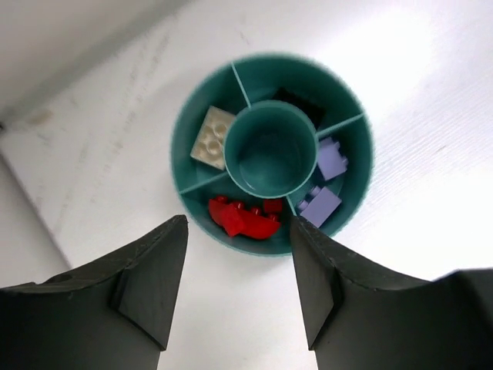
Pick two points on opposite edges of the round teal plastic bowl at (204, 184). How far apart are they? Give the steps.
Actual span ≈ 14.6 cm
Edge pixels: (178, 191), (364, 115)
Apparent span = √((364 - 178)² + (191 - 115)²) = 201 px
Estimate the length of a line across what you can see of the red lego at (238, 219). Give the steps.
Actual span ≈ 5.9 cm
Edge pixels: (208, 209), (275, 232)
Apparent span = √((275 - 208)² + (232 - 209)²) = 71 px
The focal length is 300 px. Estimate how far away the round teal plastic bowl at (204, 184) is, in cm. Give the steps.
Depth = focal length · actual span / apparent span = 300 · 14.6 / 201 = 21.8 cm
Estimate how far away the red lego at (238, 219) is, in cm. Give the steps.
Depth = focal length · actual span / apparent span = 300 · 5.9 / 71 = 24.9 cm
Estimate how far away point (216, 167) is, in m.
0.27
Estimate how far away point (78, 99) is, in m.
0.33
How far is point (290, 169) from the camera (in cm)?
28.7
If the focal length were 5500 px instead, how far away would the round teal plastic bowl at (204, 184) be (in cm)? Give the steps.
Depth = focal length · actual span / apparent span = 5500 · 14.6 / 201 = 399.5 cm
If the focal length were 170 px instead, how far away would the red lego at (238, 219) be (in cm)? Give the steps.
Depth = focal length · actual span / apparent span = 170 · 5.9 / 71 = 14.1 cm
